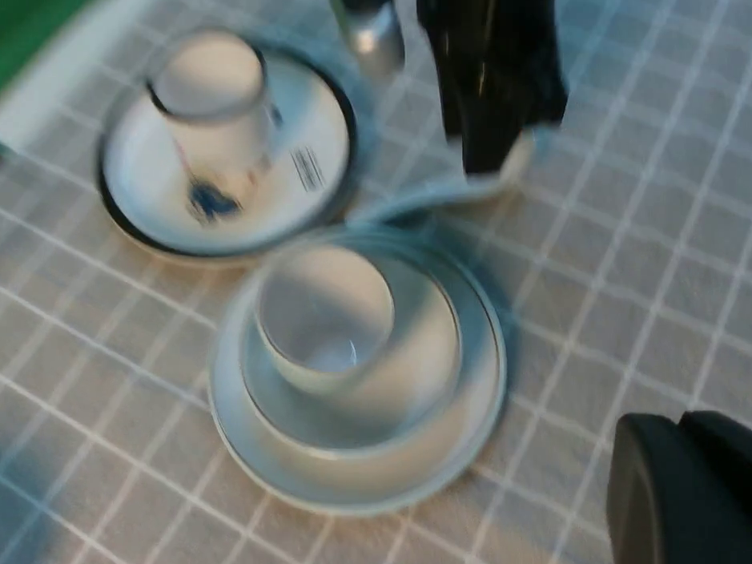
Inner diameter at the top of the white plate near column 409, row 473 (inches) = 6.7 inches
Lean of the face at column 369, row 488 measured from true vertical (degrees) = 70 deg
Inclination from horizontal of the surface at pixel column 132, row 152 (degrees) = 27 deg
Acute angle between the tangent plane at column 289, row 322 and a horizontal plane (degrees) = 54 deg
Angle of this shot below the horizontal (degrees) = 61 deg
